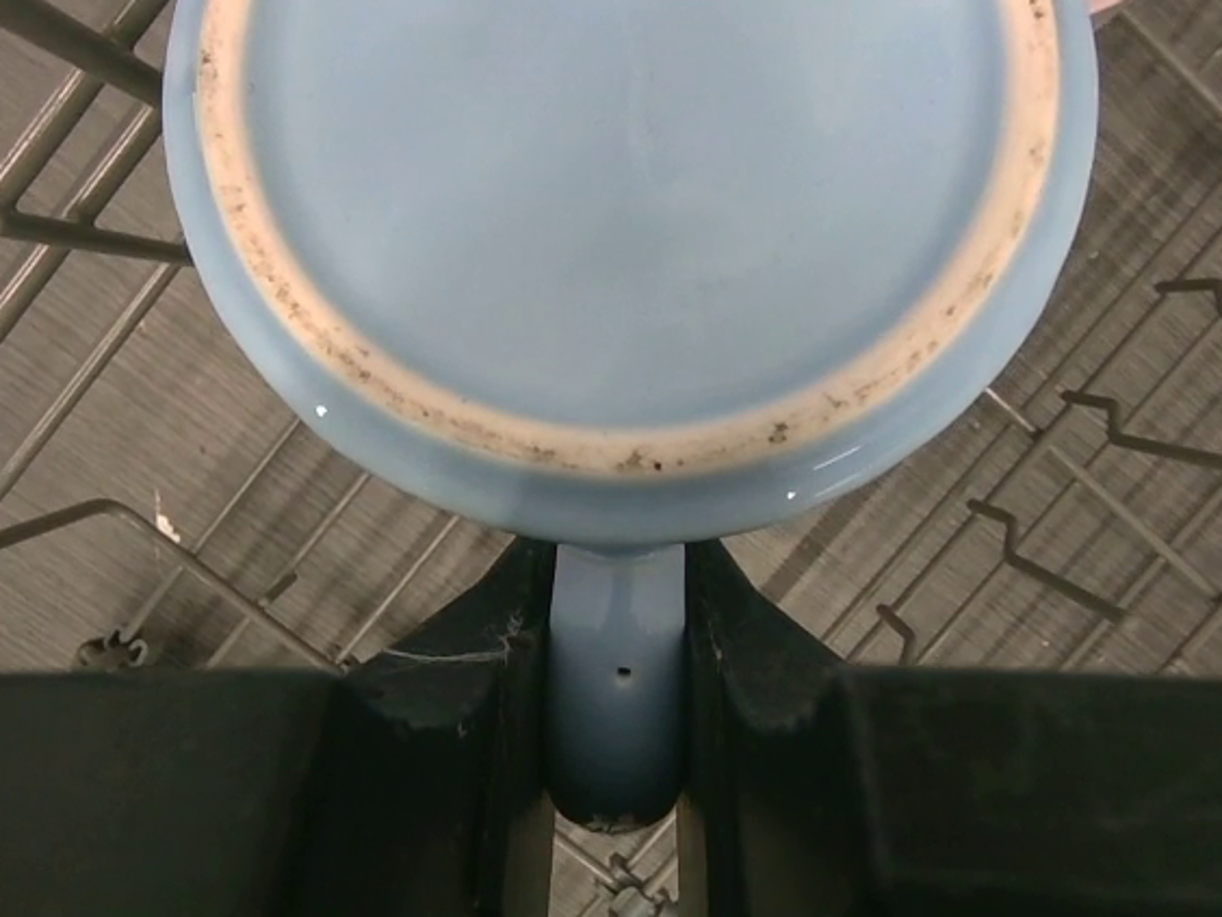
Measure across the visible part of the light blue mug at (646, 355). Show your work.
True size ≈ 7.7 cm
Opposite edges: (248, 355), (1010, 355)
Size in pixels = 1010 − 248 = 762 px
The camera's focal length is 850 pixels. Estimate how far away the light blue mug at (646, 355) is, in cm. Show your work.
Distance = focal length × true size ÷ size in pixels = 850 × 7.7 ÷ 762 = 8.6 cm
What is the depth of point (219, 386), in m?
0.28
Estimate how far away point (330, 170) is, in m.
0.09
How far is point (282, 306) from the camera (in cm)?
8.4
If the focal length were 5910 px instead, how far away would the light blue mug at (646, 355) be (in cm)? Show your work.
Distance = focal length × true size ÷ size in pixels = 5910 × 7.7 ÷ 762 = 59.7 cm
